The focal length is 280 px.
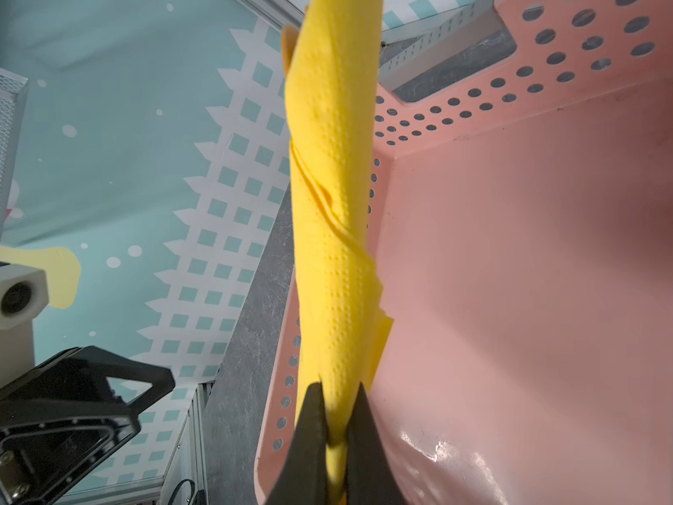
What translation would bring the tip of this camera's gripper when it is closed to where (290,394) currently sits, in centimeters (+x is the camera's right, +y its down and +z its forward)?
(-3.7, 6.0, 13.6)

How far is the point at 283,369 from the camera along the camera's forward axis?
230 mm

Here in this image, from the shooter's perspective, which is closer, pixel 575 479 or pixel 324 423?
pixel 324 423

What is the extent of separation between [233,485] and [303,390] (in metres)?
0.45

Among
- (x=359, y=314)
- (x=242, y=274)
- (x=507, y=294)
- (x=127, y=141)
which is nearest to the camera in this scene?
(x=359, y=314)

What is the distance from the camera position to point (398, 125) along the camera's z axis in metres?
0.23

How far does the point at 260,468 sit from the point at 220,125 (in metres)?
0.48

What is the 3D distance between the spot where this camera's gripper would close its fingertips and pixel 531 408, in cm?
12.5

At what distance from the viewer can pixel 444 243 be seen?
219 mm

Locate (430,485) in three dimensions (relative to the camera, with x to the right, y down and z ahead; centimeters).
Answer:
(6.2, 14.4, 19.2)

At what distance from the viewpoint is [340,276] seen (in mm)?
68

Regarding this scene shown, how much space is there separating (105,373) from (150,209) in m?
0.35

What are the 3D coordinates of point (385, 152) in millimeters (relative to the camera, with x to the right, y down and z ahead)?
(48, -92, 272)

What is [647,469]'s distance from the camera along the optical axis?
0.12 meters

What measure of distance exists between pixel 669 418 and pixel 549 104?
0.16 meters

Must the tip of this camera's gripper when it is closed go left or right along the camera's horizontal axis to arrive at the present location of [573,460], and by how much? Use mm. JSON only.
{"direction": "right", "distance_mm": 114}

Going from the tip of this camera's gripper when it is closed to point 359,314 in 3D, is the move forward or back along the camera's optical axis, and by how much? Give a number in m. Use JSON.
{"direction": "back", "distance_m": 0.026}

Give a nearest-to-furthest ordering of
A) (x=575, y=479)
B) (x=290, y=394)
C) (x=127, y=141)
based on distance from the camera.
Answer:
(x=575, y=479)
(x=290, y=394)
(x=127, y=141)

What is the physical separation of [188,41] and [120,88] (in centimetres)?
12.1

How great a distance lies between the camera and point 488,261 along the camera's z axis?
189 mm

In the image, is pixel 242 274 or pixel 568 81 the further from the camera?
pixel 242 274

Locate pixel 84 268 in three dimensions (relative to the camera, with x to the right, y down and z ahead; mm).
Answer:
(-426, 25, 481)

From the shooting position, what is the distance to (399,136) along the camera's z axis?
24.7 centimetres

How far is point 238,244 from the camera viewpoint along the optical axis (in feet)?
1.94

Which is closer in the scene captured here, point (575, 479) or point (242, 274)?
point (575, 479)

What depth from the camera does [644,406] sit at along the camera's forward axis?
12.2cm

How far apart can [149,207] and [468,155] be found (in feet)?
1.66
